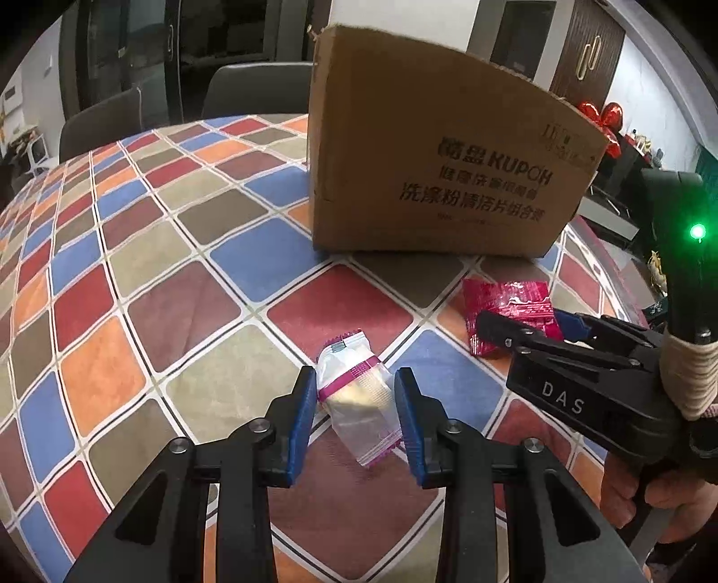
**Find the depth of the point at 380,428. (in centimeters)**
The camera is 11.2 cm from the point at 380,428.

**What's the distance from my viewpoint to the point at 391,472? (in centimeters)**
About 11.6 cm from the camera.

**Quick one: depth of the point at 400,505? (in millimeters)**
It's roughly 106 mm from the lens.

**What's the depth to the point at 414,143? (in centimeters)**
I'd say 13.0 cm.

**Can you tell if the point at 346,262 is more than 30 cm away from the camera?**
nope

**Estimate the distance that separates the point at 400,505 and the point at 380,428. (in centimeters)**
~4.4 cm

